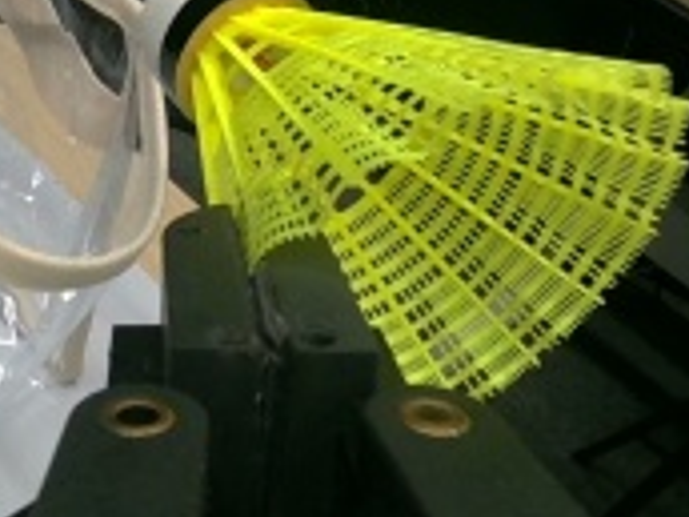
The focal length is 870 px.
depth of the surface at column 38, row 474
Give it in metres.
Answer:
0.356
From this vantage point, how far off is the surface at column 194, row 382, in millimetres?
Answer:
78
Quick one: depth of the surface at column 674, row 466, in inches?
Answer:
41.6
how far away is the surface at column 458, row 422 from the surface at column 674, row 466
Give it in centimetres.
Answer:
106.2
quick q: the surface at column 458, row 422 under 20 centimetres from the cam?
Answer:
Yep.
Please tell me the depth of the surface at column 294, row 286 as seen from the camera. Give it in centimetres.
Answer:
9.0
